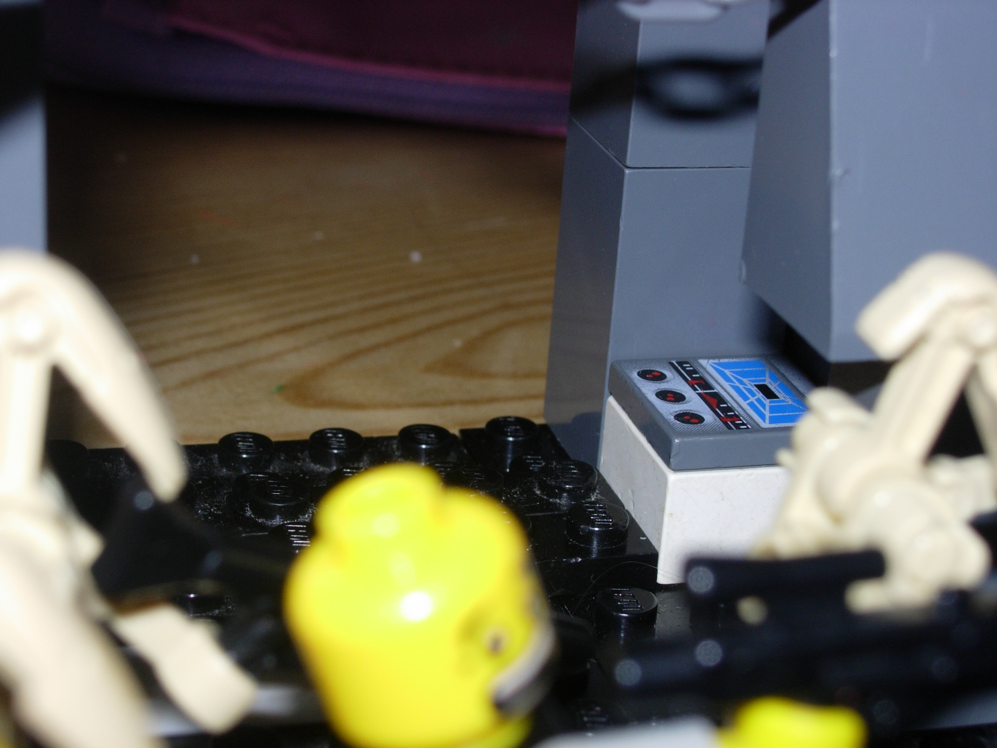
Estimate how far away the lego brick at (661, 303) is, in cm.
20.4
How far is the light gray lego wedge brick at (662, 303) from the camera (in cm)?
20.4
